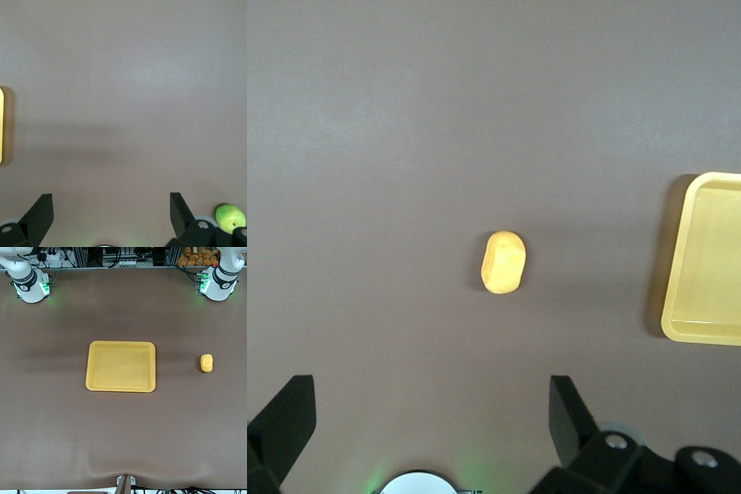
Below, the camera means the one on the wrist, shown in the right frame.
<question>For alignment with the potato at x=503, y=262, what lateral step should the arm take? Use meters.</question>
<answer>right by 0.074 m</answer>
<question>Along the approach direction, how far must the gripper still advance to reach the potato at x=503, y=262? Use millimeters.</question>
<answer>401 mm</answer>
